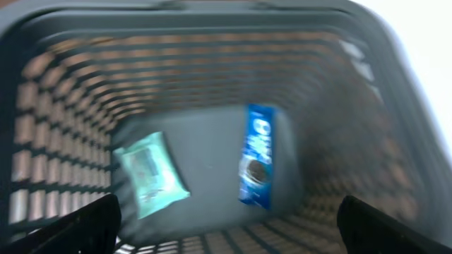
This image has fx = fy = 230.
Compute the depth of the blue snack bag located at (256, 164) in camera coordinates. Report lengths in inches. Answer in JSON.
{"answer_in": 17.3}
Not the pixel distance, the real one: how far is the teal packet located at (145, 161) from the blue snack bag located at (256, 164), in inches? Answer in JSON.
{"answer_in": 8.0}
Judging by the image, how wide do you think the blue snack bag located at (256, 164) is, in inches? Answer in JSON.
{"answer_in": 2.2}
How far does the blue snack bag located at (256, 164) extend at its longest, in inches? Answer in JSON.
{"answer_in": 7.8}
